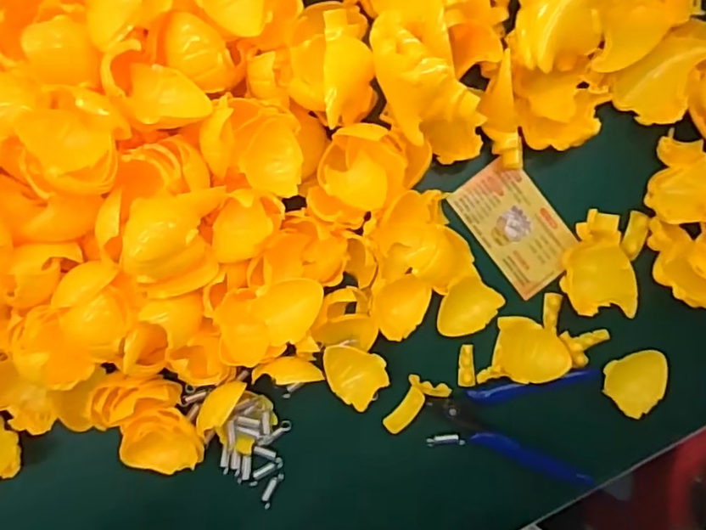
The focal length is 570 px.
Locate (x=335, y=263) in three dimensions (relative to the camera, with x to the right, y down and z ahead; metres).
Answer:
(-0.011, -0.001, 0.372)

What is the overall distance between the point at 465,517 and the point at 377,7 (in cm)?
35.9

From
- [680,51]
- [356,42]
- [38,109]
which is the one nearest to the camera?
[38,109]

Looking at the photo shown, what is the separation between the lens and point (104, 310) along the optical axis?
33.2 cm

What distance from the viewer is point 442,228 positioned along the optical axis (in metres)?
0.39

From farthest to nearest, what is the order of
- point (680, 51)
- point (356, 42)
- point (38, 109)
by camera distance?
point (680, 51), point (356, 42), point (38, 109)

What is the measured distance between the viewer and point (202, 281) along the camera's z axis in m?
0.35

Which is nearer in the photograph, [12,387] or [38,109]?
[38,109]

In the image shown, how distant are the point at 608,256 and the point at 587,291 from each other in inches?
1.11

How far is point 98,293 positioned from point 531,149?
29.0cm

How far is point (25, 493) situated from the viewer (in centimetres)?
45.9

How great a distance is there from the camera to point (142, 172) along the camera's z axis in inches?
12.53

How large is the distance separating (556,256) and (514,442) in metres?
0.13

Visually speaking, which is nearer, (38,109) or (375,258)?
(38,109)

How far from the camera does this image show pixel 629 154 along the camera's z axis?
38.8 cm

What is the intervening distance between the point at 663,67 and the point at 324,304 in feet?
0.90

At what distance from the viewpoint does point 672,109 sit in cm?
37.0

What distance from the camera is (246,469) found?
395 millimetres

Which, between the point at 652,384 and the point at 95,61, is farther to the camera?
the point at 652,384

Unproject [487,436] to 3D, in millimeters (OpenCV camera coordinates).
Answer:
(93, 118, 397)

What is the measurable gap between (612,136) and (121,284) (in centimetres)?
33.0

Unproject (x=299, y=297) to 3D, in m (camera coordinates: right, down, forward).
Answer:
(-0.033, 0.020, 0.352)

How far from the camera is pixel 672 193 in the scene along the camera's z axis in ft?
1.23
